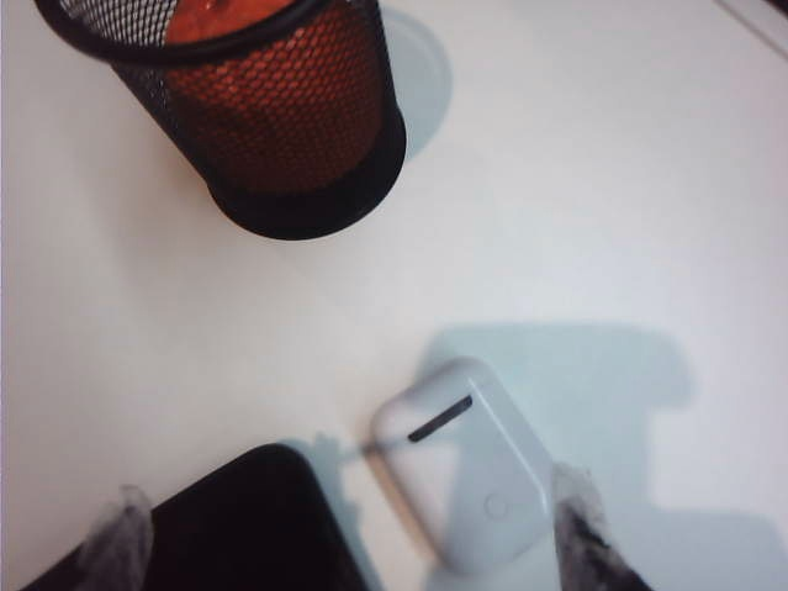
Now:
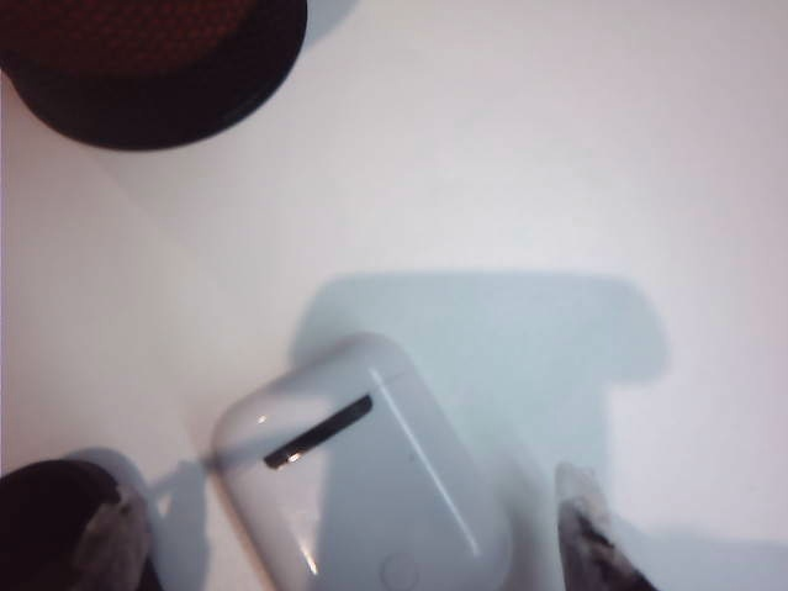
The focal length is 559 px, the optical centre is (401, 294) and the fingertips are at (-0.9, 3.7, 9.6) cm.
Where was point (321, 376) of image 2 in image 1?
[437, 385]
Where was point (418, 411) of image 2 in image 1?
[502, 406]
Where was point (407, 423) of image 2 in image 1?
[494, 413]
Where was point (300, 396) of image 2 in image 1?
[425, 398]
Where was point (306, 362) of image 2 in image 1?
[426, 376]
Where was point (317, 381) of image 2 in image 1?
[435, 389]
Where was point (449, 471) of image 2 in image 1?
[524, 445]
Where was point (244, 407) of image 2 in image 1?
[388, 406]
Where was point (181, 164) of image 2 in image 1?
[330, 246]
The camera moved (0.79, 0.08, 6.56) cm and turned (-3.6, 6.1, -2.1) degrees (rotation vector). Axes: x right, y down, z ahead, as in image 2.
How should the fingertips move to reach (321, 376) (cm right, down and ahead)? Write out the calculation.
Match in image 1: (437, 385)
Lens distortion: small
Without the rotation = (437, 385) rotated by (3.6, -6.1, 2.1) degrees = (375, 349)
Shift in x = 375 - 321 = 54 px
Pixels from centre = 375 - 401 = -26 px
Depth = (focal length * move right - pixels from centre * move ahead) / shift = (559 * 0.79 - (-26) * 6.56) / 54 = (441.61 - (-170.56)) / 54 = 612.17 / 54 = 11.3 cm
Right of the camera = (x - centre x) * depth / focal length = (321 - 401) * 11.3 / 559 = -1.6 cm
Down from the camera = (y - centre y) * depth / focal length = (376 - 294) * 11.3 / 559 = 1.7 cm
Offset = (right, down, depth) - fingertips = (-1.6, 1.7, 11.3) - (-0.9, 3.7, 9.6) = (-0.7, -2.0, 1.7) cm
Would the fingertips close on that exact spot? no
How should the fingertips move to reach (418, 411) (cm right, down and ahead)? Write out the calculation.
Match in image 1: (502, 406)
Lens distortion: small
Without the rotation = (502, 406) rotated by (3.6, -6.1, 2.1) degrees = (437, 371)
Shift in y = 371 - 411 = -40 px
Pixels from centre = 371 - 294 = 77 px
Depth = (focal length * move down - pixels from centre * move ahead) / shift = (559 * 0.08 - 77 * 6.56) / (-40) = (44.72 - 505.12) / (-40) = -460.4 / (-40) = 11.5 cm
Right of the camera = (x - centre x) * depth / focal length = (418 - 401) * 11.5 / 559 = 0.3 cm
Down from the camera = (y - centre y) * depth / focal length = (411 - 294) * 11.5 / 559 = 2.4 cm
Offset = (right, down, depth) - fingertips = (0.3, 2.4, 11.5) - (-0.9, 3.7, 9.6) = (1.2, -1.3, 1.9) cm
Would the fingertips close on that exact spot? no
